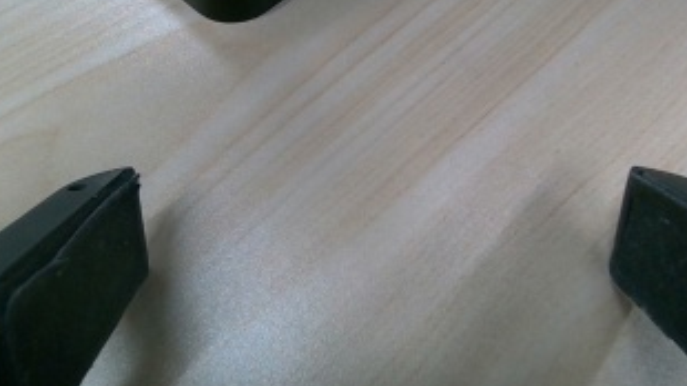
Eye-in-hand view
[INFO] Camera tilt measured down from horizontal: 69 degrees
